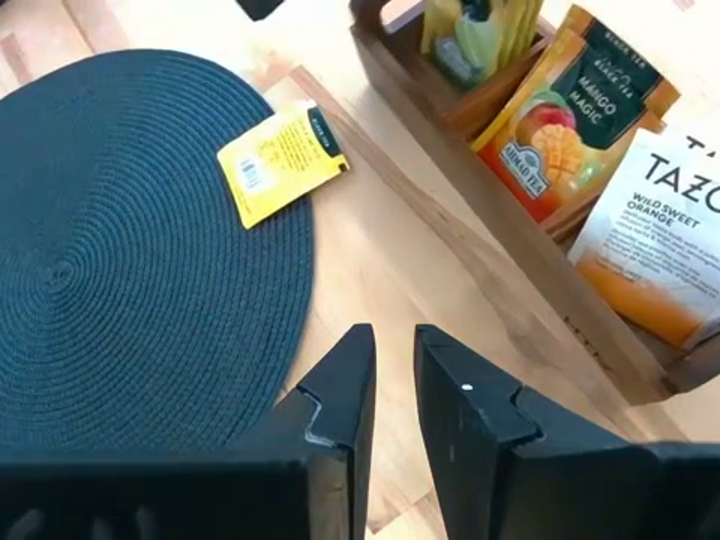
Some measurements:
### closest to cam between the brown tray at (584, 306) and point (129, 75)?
the brown tray at (584, 306)

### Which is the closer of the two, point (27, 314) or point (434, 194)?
point (434, 194)

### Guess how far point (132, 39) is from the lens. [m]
0.396 m

